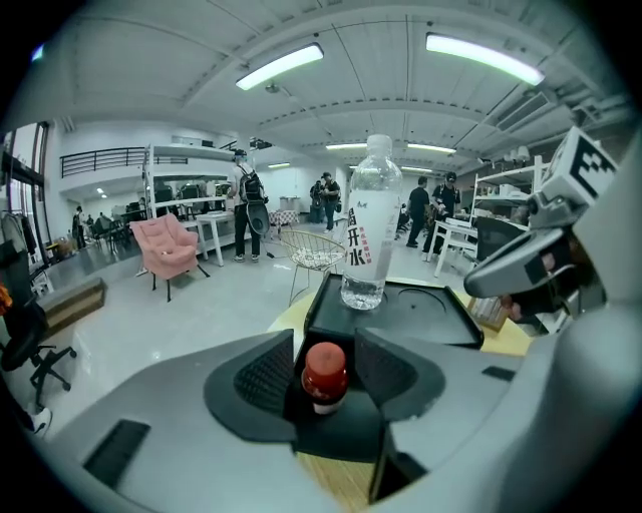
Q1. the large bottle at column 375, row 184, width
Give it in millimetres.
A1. 56

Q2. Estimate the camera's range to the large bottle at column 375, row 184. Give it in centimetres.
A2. 14.9

